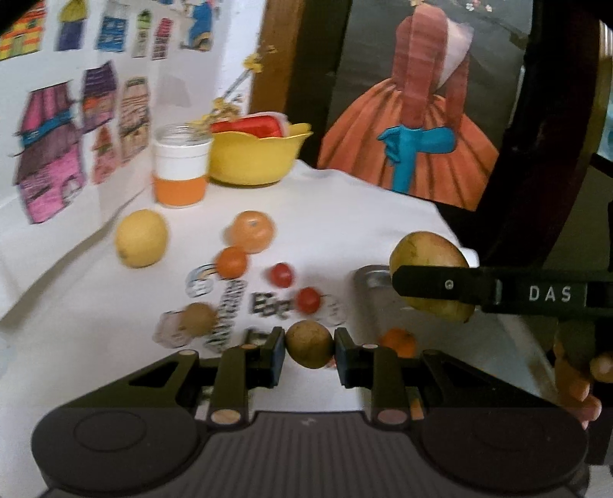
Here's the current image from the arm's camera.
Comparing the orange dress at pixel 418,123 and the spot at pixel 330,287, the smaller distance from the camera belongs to the spot at pixel 330,287.
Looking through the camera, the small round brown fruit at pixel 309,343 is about 14.4 cm away.
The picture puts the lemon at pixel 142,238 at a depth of 23.2 cm.
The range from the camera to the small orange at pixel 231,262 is 26.0 cm.
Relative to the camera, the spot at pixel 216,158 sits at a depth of 39.8 cm.
